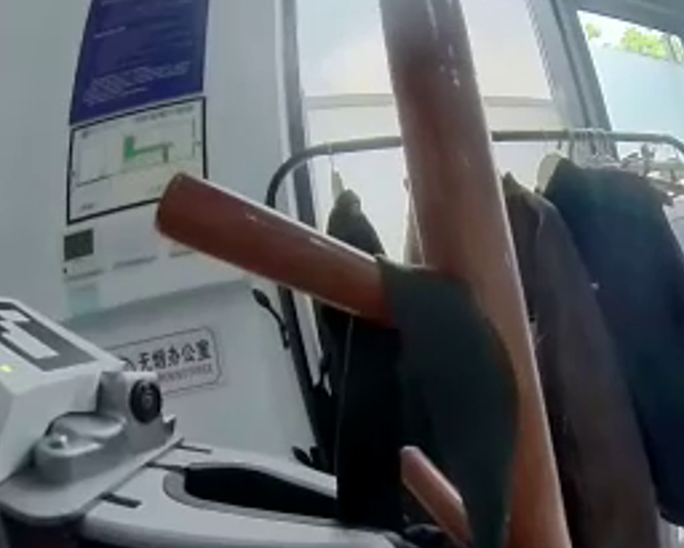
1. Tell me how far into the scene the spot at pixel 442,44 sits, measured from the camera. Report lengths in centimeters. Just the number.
14.5
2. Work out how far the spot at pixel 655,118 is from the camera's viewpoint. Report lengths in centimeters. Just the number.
127.0
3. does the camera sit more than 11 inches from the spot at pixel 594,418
yes
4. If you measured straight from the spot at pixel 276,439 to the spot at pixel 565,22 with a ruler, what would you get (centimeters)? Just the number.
158.9
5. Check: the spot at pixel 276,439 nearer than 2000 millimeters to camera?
yes
